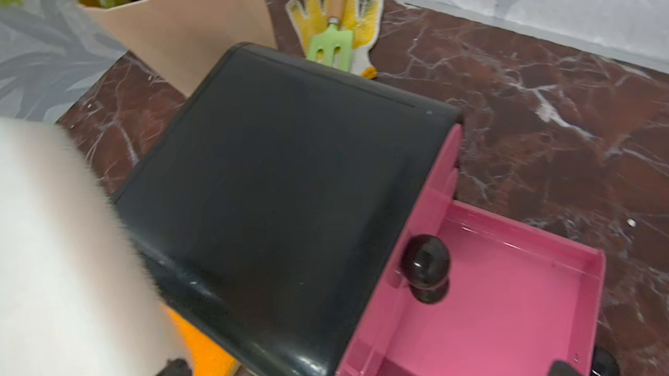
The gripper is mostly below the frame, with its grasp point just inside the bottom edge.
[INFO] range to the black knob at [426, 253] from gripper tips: 5in
